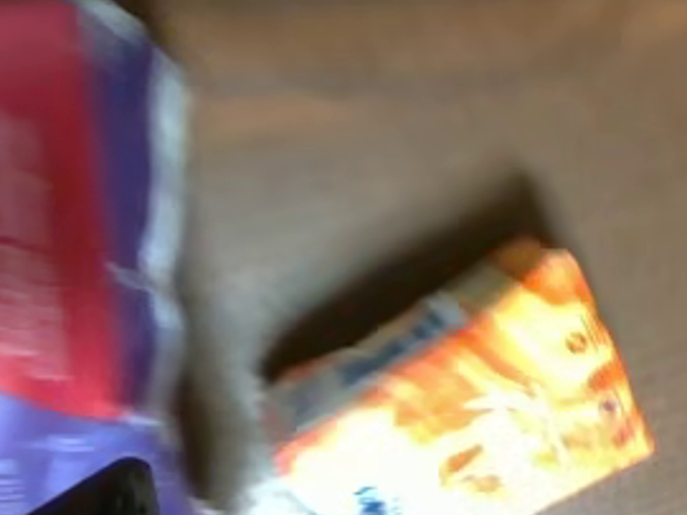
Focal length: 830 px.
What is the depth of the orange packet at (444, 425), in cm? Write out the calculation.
Actual span ≈ 7.0 cm
Opposite edges: (303, 504), (606, 335)
Apparent span = √((606 - 303)² + (504 - 335)²) = 347 px
Depth = focal length × actual span / apparent span = 830 × 7.0 / 347 = 16.7 cm
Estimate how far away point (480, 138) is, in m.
0.188
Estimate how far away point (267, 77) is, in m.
0.172
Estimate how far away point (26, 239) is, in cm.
11.4
